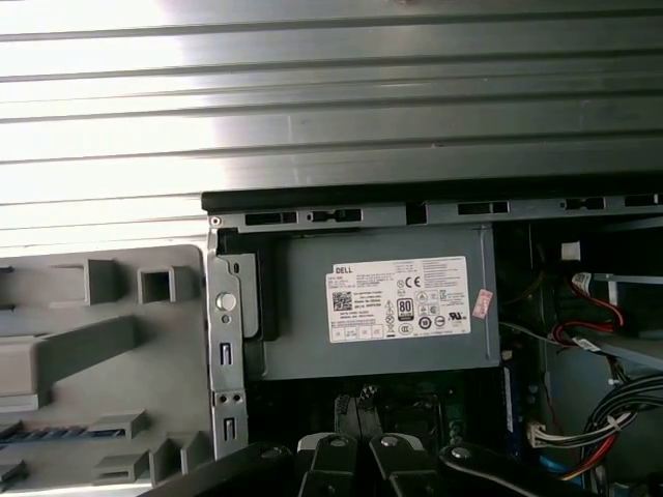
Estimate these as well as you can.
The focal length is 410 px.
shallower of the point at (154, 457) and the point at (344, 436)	the point at (344, 436)
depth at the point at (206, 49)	0.38 meters
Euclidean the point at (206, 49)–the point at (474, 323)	0.34 meters
